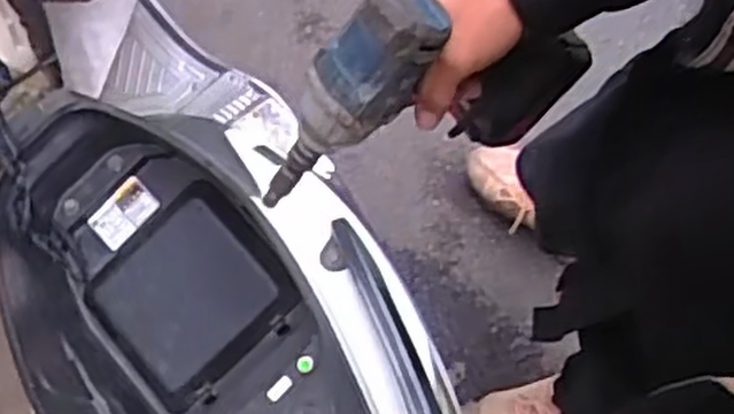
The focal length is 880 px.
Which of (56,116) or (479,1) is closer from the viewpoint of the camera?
(479,1)

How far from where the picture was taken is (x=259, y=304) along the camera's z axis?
1066 millimetres

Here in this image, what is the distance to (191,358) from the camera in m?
1.057

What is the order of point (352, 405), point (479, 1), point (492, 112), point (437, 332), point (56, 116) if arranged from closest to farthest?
point (479, 1) < point (492, 112) < point (352, 405) < point (56, 116) < point (437, 332)

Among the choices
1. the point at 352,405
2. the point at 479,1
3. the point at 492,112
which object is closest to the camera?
the point at 479,1

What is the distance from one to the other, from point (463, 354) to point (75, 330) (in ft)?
2.186

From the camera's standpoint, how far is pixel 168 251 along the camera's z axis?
1103 millimetres

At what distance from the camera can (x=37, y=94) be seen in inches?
41.50

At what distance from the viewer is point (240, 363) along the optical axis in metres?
1.058

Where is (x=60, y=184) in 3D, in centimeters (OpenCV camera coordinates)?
(-38.5, -2.8, 110.1)

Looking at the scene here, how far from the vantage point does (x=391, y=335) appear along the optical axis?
33.48 inches

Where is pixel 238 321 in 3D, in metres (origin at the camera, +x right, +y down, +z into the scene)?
(-0.155, 0.137, 1.063)

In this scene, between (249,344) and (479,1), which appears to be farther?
(249,344)

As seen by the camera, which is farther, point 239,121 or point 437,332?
point 437,332

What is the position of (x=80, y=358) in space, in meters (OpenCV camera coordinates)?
(-0.345, 0.182, 1.068)

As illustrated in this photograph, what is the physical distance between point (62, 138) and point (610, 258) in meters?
0.712

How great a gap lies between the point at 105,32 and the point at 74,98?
9.14 inches

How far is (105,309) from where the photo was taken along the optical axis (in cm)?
109.6

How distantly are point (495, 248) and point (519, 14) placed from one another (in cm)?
101.3

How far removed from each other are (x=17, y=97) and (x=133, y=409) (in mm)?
399

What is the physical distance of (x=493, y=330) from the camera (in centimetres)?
150.1

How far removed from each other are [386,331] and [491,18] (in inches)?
15.19

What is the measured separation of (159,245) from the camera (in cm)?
110.7
